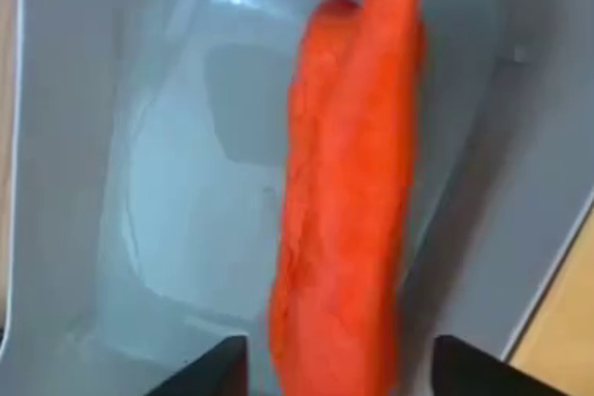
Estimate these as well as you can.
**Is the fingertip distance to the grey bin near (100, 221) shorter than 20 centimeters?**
Yes

